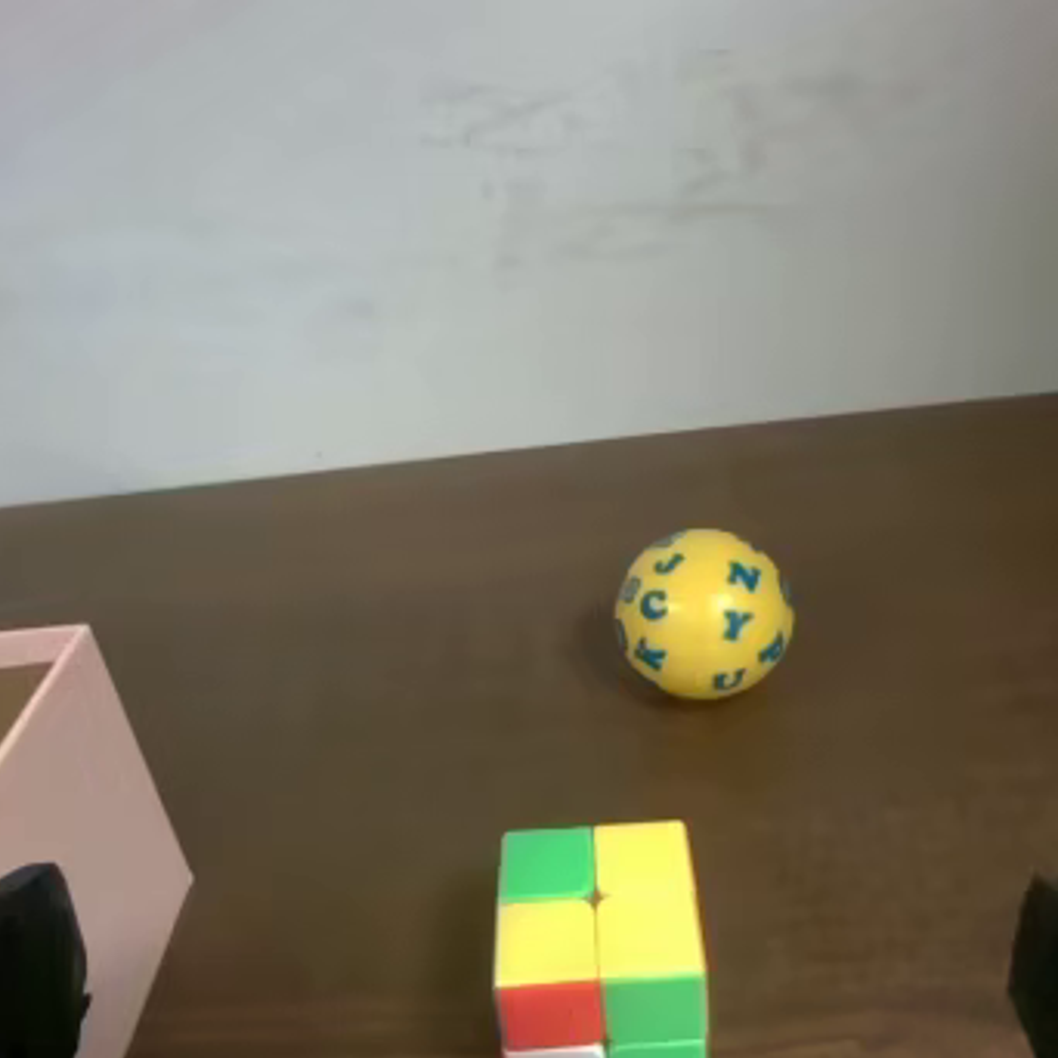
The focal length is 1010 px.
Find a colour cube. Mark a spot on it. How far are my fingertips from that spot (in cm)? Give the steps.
Where the fingertips would meet: pixel (558, 921), depth ≈ 9.5 cm
Colour cube: pixel (601, 954), depth ≈ 23.3 cm
Ahead = object depth − fingertip depth = 23.3 − 9.5 = 13.8 cm
Right of the fingertips ≈ 1.0 cm
Down from the fingertips ≈ 5.9 cm
Straight-line distance = √(ahead² + right² + down²) = √(13.8² + 1.0² + 5.9²) = 15.0 cm
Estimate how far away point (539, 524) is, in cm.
53.8
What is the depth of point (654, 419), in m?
0.626
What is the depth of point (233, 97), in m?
0.524
